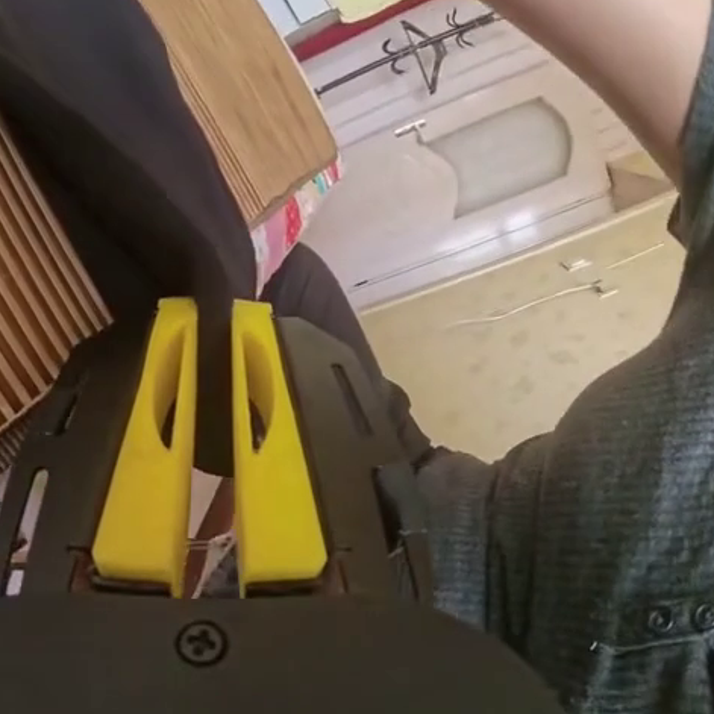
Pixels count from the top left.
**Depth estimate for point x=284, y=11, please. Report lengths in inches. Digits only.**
91.1

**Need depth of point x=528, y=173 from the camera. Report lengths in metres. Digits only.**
3.440

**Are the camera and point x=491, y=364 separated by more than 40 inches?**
Yes

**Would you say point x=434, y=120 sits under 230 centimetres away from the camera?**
No

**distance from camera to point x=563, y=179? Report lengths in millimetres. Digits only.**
3464

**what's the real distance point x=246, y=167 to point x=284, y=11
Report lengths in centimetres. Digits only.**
262.1

